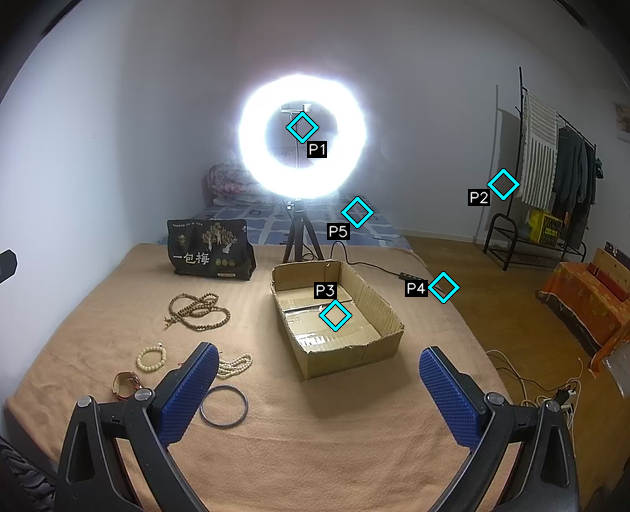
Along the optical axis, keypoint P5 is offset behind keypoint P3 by 791 mm.
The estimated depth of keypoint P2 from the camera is 1665 mm.
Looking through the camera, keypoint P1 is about 459 mm away.
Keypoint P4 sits 1261 mm from the camera.
